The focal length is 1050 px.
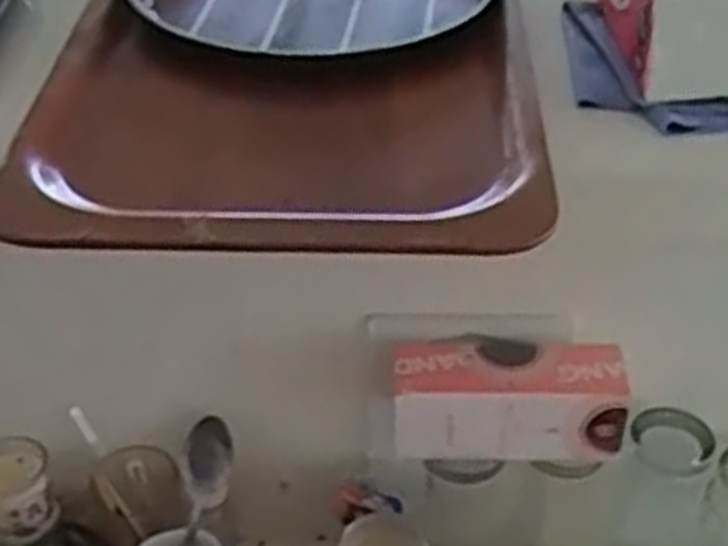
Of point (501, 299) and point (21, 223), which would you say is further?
point (501, 299)

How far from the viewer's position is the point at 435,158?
64.0 centimetres

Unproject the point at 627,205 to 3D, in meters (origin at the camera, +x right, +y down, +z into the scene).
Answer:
(0.162, -0.041, 0.645)

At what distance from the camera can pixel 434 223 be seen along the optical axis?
54.4 cm

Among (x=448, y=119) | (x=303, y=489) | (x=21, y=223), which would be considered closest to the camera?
(x=21, y=223)

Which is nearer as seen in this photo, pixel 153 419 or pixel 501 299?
pixel 501 299

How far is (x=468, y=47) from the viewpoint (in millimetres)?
716

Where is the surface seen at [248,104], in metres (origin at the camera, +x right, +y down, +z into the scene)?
(-0.077, -0.112, 0.698)

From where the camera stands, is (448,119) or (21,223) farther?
(448,119)

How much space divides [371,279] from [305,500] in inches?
9.23

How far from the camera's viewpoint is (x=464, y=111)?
0.662 m

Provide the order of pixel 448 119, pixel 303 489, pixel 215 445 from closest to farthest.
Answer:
1. pixel 448 119
2. pixel 215 445
3. pixel 303 489

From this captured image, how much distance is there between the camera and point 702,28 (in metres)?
0.627

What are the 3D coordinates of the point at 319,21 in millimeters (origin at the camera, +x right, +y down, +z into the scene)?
(-32, -180, 753)

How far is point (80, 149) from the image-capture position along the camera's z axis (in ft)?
2.118

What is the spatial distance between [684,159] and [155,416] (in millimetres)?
432

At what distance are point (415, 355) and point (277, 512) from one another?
0.227 meters

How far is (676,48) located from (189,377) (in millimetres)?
414

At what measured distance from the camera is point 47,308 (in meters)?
0.732

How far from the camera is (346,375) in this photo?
0.772 metres

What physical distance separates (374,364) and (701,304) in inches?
9.03

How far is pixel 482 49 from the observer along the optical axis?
711 mm

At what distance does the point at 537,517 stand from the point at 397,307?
0.768 feet
